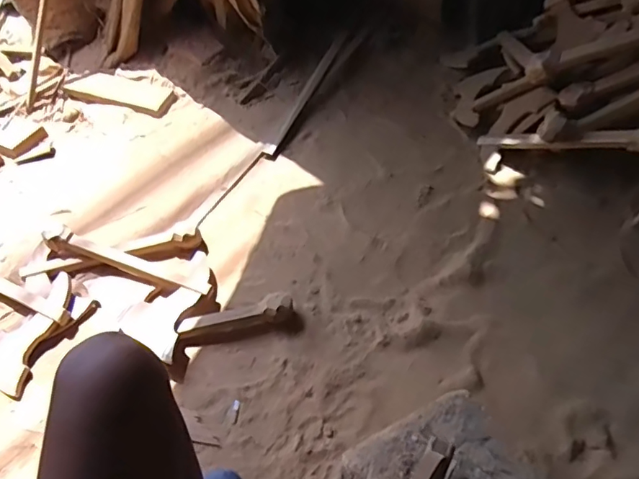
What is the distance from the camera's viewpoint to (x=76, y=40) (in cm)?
144.3

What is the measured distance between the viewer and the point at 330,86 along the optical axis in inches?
54.99

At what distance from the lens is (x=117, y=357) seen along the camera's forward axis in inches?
15.82

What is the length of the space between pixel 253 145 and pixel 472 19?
27.09 inches

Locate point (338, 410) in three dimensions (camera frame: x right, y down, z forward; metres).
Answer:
(0.032, 0.295, 0.862)

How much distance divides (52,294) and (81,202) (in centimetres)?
36.3

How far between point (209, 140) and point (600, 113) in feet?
2.745

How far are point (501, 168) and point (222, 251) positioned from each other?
2.144ft

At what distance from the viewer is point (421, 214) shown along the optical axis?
1139 millimetres

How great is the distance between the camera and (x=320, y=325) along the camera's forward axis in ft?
3.152

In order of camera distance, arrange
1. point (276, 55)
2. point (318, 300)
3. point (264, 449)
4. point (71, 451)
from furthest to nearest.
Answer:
point (276, 55)
point (318, 300)
point (264, 449)
point (71, 451)

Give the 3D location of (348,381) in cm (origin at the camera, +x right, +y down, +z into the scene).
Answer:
(5.0, 25.3, 89.7)

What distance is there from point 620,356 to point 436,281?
1.082 feet

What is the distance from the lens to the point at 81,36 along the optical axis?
4.731 feet

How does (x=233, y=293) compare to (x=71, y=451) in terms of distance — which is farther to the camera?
(x=233, y=293)

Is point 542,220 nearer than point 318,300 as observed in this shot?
No

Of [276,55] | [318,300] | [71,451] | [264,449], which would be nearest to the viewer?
[71,451]

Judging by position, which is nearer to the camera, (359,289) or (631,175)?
(359,289)

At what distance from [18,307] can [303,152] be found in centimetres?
71.5

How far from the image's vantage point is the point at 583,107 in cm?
112.9

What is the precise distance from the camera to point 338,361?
92.0 cm

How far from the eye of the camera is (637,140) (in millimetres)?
1025

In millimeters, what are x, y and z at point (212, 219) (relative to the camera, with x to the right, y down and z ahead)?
(-235, -43, 1095)
